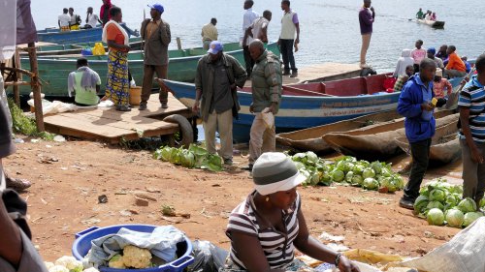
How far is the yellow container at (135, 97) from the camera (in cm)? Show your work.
Endpoints: (135, 86), (135, 105)
Real size ≈ 34.6 cm
Size in the image = 105 - 86 = 19 px
Focal length ≈ 660 px
Distance from the camera = focal length * real size / size in the image = 660 * 34.6 / 19 = 1201.9 cm
